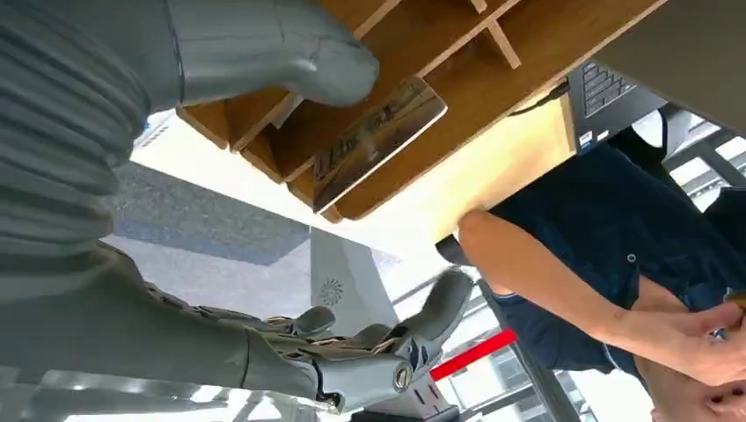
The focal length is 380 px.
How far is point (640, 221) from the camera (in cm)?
63.5
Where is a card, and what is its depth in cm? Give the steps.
Pixel: (378, 137)
Edges: (314, 191), (433, 89)
Size in the image = sqrt((433 - 314)**2 + (191 - 89)**2) = 157 px
Actual size ~ 5.4 cm
Depth = focal length * actual size / size in the image = 380 * 5.4 / 157 = 13.1 cm
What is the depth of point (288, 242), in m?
2.072
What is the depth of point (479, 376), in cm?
356.9
